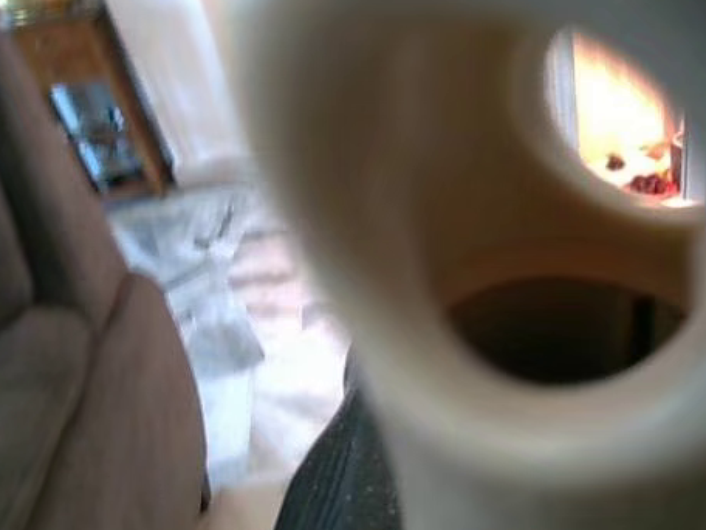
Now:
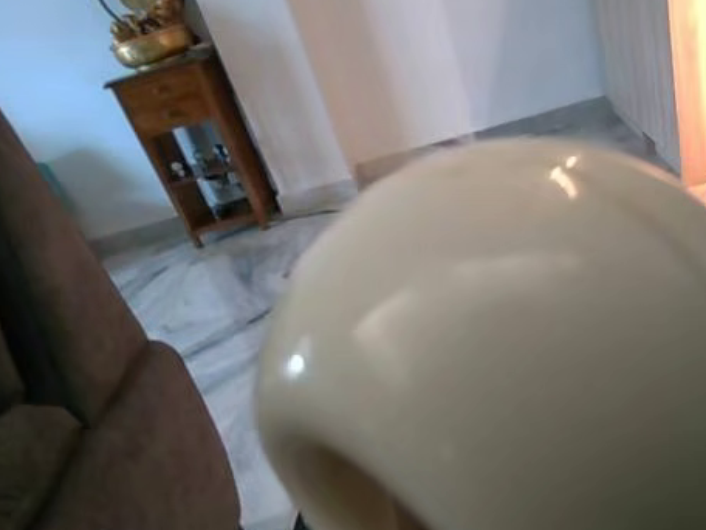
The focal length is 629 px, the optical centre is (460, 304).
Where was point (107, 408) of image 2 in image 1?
[107, 324]
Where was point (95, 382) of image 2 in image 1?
[94, 298]
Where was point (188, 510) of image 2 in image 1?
[182, 429]
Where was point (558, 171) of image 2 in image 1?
out of view
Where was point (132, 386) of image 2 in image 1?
[128, 305]
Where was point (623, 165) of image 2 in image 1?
out of view
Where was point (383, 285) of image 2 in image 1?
out of view
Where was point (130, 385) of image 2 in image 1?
[126, 304]
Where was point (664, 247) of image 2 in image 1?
out of view
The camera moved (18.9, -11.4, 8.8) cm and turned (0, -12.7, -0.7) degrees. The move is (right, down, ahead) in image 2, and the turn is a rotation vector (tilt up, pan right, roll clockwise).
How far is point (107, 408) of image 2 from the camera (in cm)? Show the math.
Match in image 1: (107, 324)
Lens distortion: small
Corrected for the turn = (107, 324) rotated by (0, 12.7, 0.7) degrees = (272, 319)
Shift in x = 272 - 107 = 165 px
Pixels from centre = 272 - 460 = -188 px
Depth = (focal length * move right - pixels from centre * move ahead) / shift = (629 * 18.9 - (-188) * 8.8) / 165 = (11888.1 - (-1654.4)) / 165 = 13542.5 / 165 = 82.1 cm
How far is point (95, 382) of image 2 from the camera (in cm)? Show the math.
Match in image 1: (94, 298)
Lens distortion: small
Corrected for the turn = (94, 298) rotated by (0, 12.7, 0.7) degrees = (262, 295)
Shift in x = 262 - 95 = 167 px
Pixels from centre = 262 - 460 = -198 px
Depth = (focal length * move right - pixels from centre * move ahead) / shift = (629 * 18.9 - (-198) * 8.8) / 167 = (11888.1 - (-1742.4)) / 167 = 13630.5 / 167 = 81.6 cm
